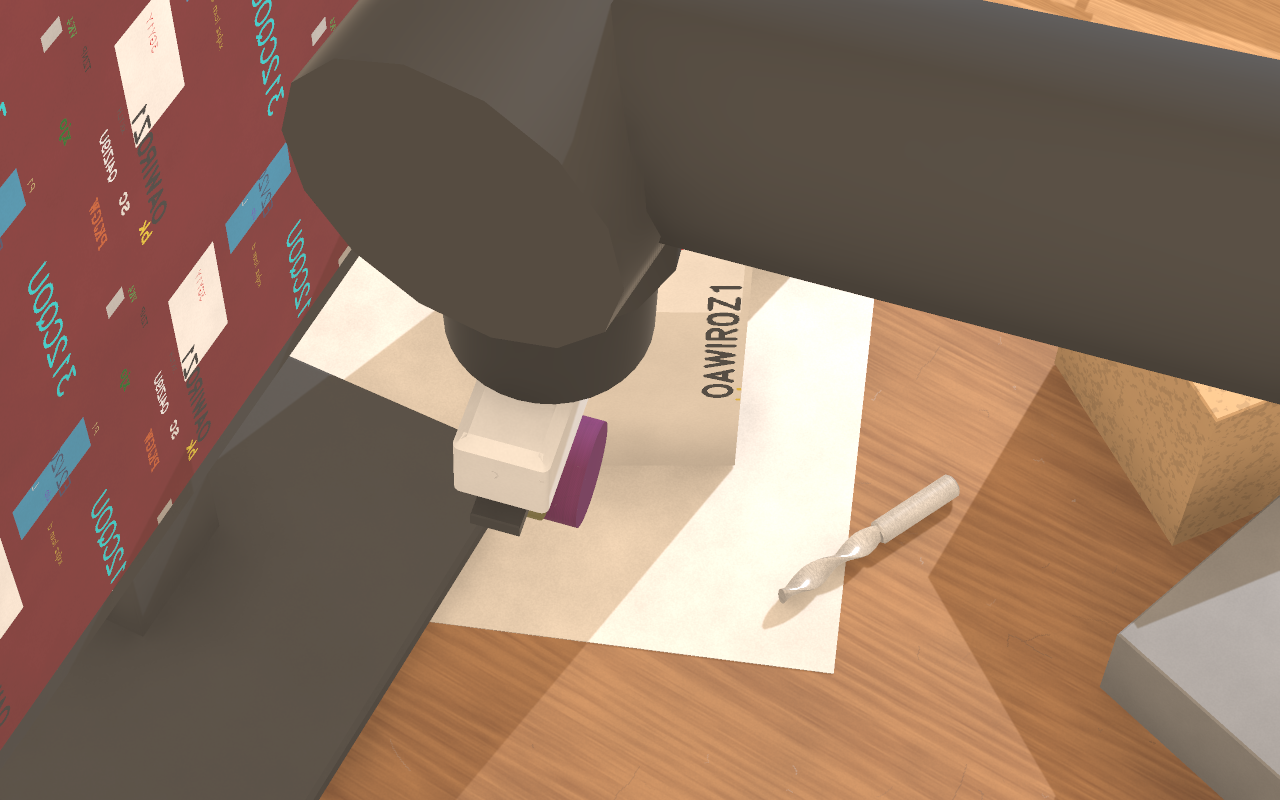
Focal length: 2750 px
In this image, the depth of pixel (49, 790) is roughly 39.5 in.
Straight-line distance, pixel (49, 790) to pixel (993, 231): 19.8 in.
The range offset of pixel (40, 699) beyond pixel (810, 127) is 11.3 in.
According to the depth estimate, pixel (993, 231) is 25.3 in from the camera.
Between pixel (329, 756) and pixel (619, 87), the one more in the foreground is pixel (619, 87).
